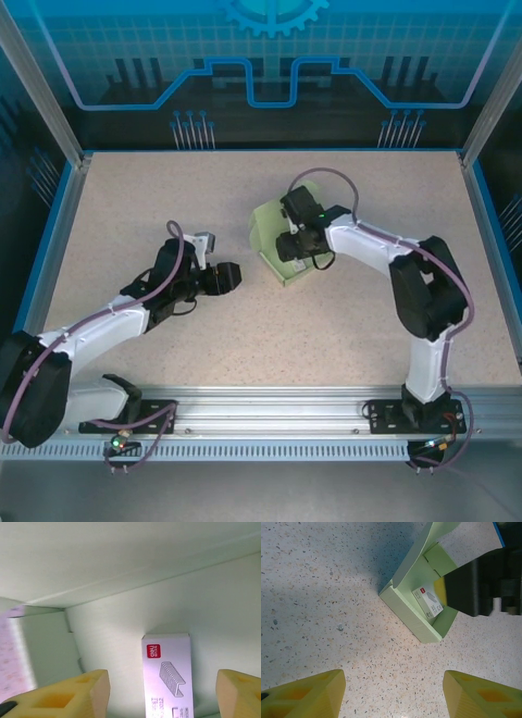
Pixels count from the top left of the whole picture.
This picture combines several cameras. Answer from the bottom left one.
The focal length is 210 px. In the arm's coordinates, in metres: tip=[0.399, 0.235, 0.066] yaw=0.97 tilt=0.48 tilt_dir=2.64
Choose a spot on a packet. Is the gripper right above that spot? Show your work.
Packet: at (167, 677)
Going straight down, the gripper lands at: (165, 660)
Offset right in the image ≈ 0.001 m
Offset up in the image ≈ -0.010 m
Image right, in the arm's axes = (cos(yaw), sin(yaw)) = (cos(0.97), sin(0.97)) = (0.565, 0.825)
Image up, in the arm's axes = (-sin(yaw), cos(yaw)) = (-0.825, 0.565)
Move = offset right × image right + offset up × image up = 0.001 × (0.565, 0.825) + (-0.010) × (-0.825, 0.565) = (0.009, -0.005) m
New position = tip + move = (0.399, 0.235) + (0.009, -0.005) = (0.408, 0.230) m
Length of the move = √(0.009² + (-0.005)²) = 0.010 m
Lined up (within 0.02 m)? 0.010 < 0.02, so yes
